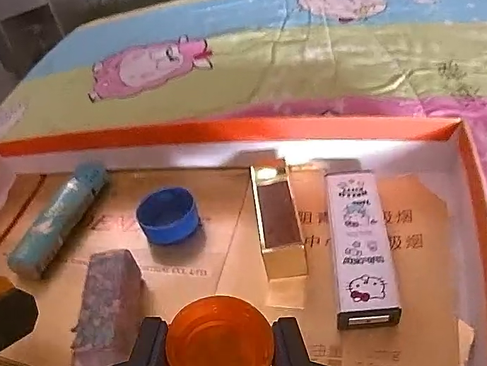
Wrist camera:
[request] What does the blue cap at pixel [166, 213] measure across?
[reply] About 0.029 meters across.
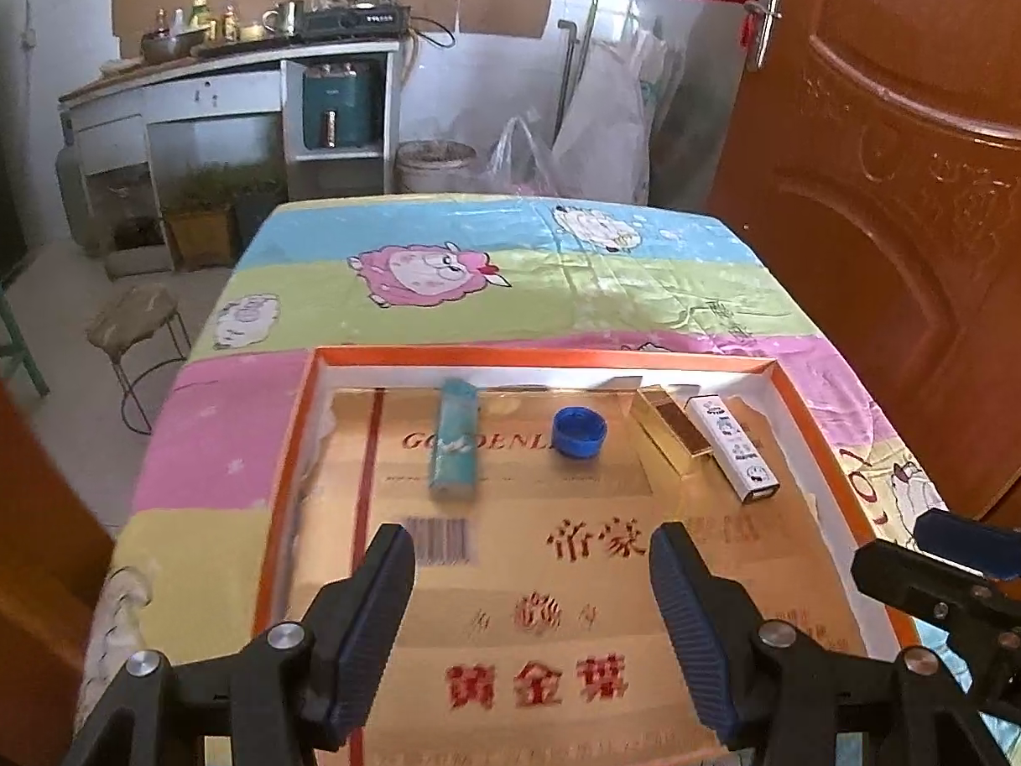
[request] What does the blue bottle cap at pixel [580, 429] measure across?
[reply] About 0.030 meters across.
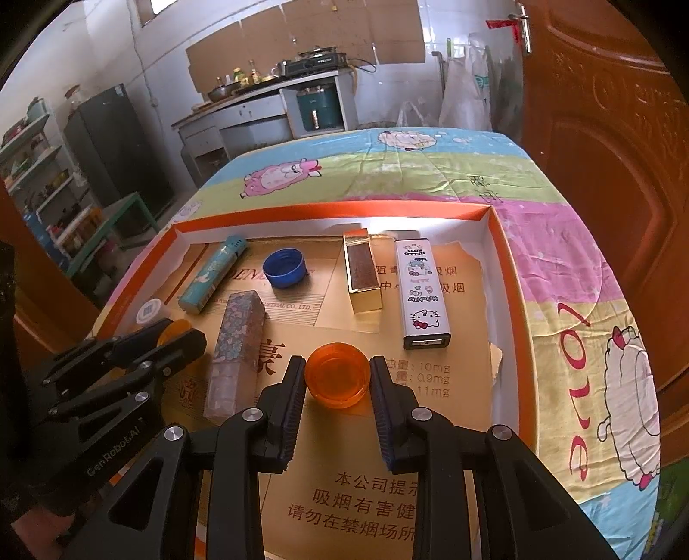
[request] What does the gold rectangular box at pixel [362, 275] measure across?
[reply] About 0.017 meters across.
